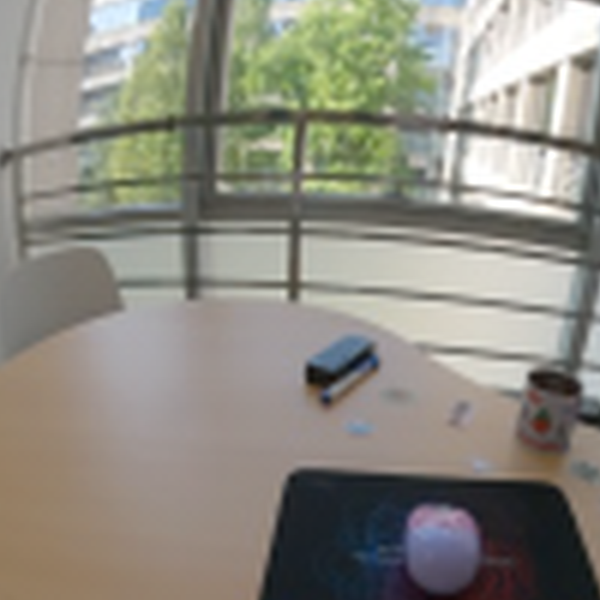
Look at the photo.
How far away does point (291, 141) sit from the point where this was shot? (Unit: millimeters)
Point (291, 141) sits about 1842 mm away.
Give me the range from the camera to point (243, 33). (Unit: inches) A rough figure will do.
The depth is 70 in.
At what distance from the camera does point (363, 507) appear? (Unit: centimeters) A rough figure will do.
The depth is 48 cm.
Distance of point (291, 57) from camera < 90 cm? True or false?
False.
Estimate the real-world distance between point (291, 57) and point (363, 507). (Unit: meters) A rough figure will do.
I get 1.70 m.
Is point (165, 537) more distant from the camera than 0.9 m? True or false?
False.
